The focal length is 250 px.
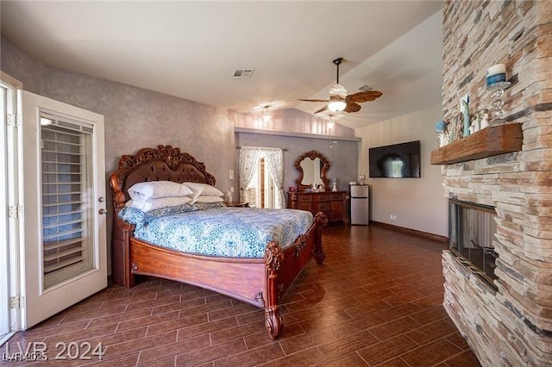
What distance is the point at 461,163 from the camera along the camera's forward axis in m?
1.97

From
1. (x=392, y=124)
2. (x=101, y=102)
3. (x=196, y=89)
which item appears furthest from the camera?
(x=392, y=124)

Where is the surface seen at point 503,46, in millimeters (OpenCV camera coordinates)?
(1341, -807, 1452)

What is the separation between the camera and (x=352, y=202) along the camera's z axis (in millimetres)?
6492

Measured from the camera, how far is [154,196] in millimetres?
2975

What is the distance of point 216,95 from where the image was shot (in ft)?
13.6

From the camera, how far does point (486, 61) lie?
1.63 m

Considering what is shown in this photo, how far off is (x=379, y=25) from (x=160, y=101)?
3166 mm

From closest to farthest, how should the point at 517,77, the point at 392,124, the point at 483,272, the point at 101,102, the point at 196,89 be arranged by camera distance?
1. the point at 517,77
2. the point at 483,272
3. the point at 101,102
4. the point at 196,89
5. the point at 392,124

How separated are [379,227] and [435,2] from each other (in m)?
5.00

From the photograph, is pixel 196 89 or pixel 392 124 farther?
pixel 392 124

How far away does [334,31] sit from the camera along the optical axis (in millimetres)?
2660

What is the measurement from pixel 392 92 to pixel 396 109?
86cm

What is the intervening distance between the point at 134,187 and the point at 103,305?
1.33 metres

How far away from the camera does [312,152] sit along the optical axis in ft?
21.3

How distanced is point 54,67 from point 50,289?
2.42m

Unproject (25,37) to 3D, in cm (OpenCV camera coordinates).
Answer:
(-229, -133, 225)

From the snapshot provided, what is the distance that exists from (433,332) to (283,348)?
1.25 metres

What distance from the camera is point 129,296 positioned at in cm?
266

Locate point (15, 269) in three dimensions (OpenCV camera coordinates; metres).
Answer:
(-2.14, 0.71, 2.02)

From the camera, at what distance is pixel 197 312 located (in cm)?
236

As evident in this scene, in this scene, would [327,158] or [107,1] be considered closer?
[107,1]

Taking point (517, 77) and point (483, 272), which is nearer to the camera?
point (517, 77)
